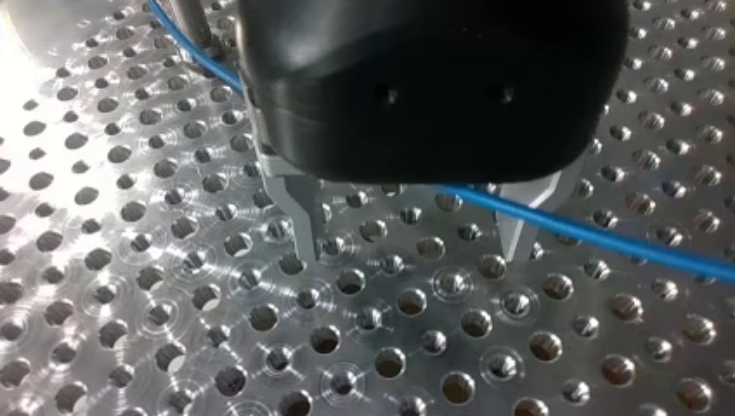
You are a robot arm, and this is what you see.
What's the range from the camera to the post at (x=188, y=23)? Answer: 20.9 centimetres
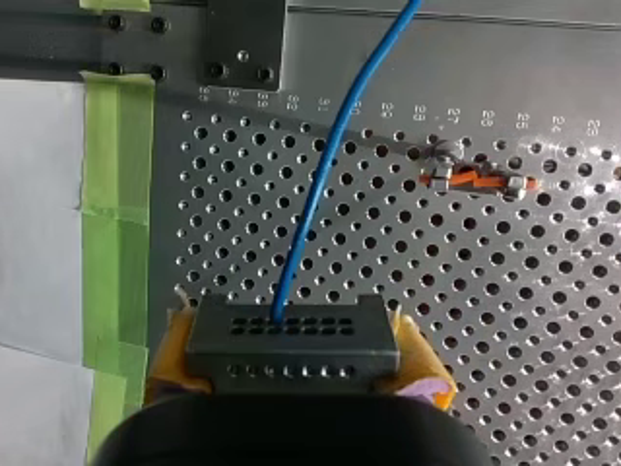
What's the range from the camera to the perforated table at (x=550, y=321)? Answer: 37.9 centimetres
